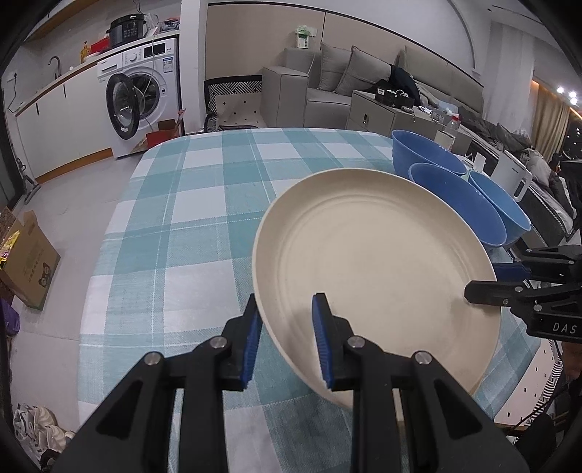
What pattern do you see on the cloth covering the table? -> It has a check pattern in blue-green and white.
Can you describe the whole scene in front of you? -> I'm in a home-like room with a table in front of me, holding a big cream dish and some blue bowls. Black gripper fingers reach in from the bottom of my view, and another black gripper is at the right. Behind the table are a grey sofa with cushions and a white front-loading washing machine with its door open.
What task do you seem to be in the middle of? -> I seem to be handling the big cream dish at the table with black grippers.
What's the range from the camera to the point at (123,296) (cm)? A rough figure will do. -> 19
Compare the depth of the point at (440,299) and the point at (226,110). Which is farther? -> point at (226,110)
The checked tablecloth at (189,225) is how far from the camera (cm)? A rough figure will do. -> 27
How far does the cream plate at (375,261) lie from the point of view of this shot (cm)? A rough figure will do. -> 16
